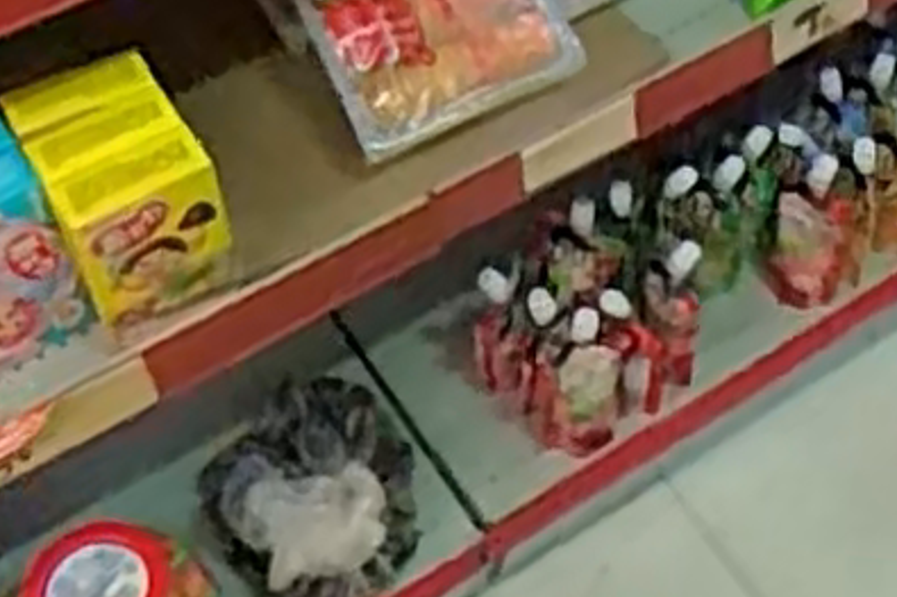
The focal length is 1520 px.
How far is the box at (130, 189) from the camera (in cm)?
90.0
